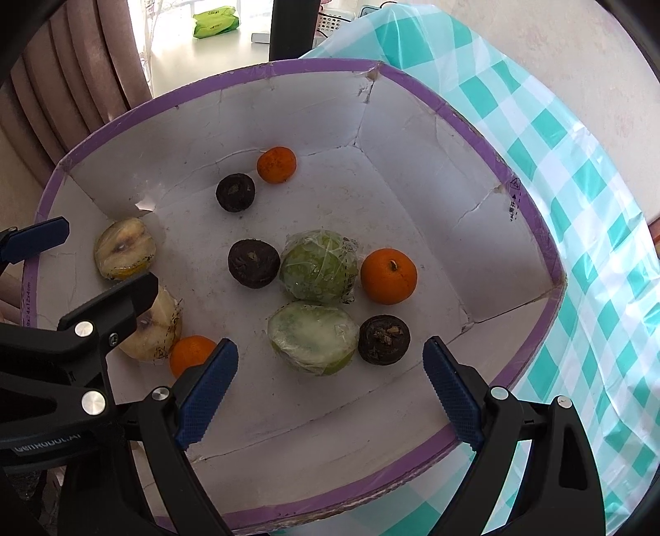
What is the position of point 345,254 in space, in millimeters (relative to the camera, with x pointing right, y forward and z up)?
(9, 180, 14)

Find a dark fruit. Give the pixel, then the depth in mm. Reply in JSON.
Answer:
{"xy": [384, 339], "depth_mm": 179}

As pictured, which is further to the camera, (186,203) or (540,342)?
(186,203)

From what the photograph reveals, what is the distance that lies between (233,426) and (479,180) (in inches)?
10.83

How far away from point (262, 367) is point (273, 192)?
166 mm

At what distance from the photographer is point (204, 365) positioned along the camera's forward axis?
0.284 ft

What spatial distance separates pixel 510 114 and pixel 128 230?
520 millimetres

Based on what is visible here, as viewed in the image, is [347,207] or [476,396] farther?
[347,207]

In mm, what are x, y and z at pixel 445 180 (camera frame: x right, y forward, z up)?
(100, 197, 82)

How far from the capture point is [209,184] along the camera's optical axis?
0.769 feet

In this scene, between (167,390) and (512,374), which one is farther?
(512,374)

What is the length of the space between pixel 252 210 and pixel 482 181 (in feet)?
0.679

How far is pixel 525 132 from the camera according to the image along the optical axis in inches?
10.71

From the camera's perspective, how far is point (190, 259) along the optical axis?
0.207m

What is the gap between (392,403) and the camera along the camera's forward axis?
0.148 metres

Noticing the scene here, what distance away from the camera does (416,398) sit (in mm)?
136

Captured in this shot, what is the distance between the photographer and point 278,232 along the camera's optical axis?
8.97 inches

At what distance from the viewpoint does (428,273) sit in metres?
0.232
